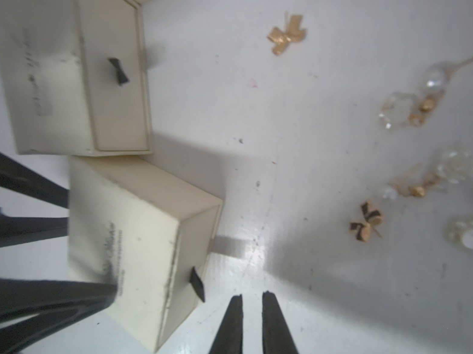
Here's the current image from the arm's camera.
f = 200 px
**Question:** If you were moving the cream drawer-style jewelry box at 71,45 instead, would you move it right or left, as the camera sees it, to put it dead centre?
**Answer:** right

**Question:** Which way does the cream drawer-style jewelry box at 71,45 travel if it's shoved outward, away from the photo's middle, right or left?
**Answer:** left

